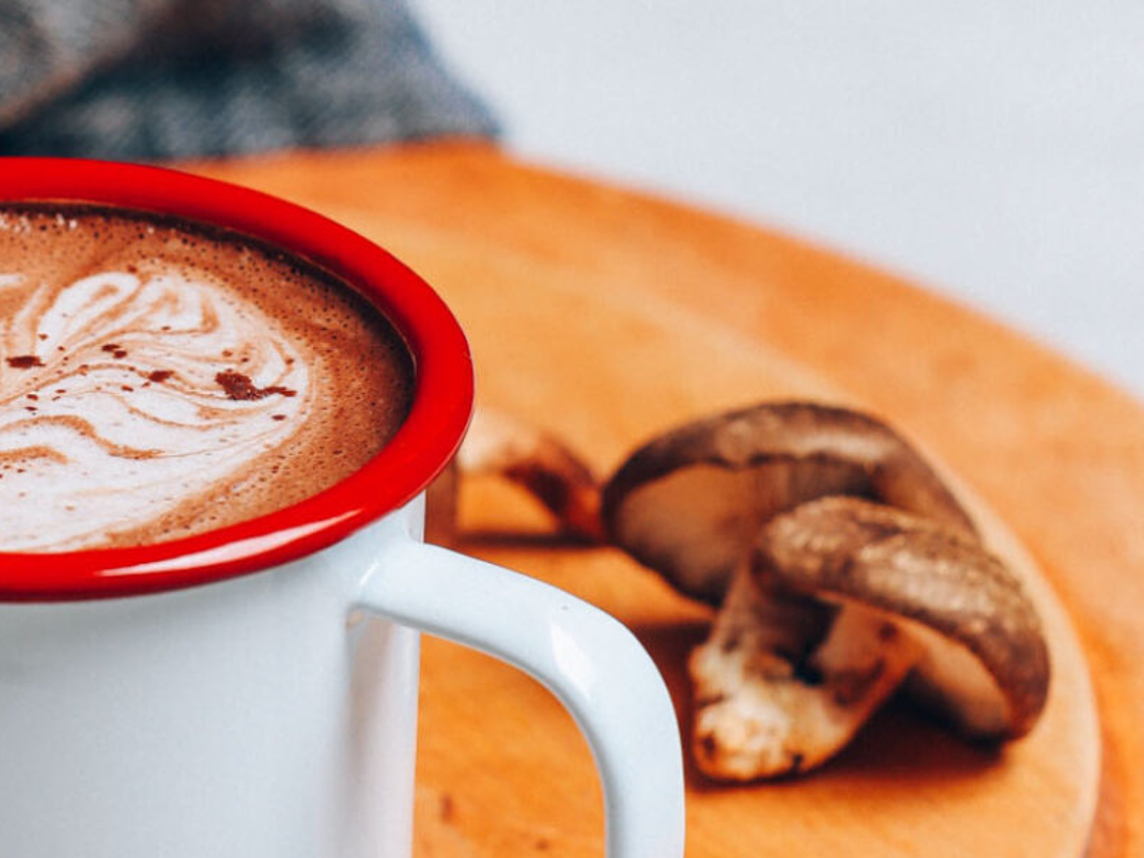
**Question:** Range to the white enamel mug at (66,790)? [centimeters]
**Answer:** 37.3 cm

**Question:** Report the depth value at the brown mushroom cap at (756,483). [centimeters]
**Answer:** 48.5 cm

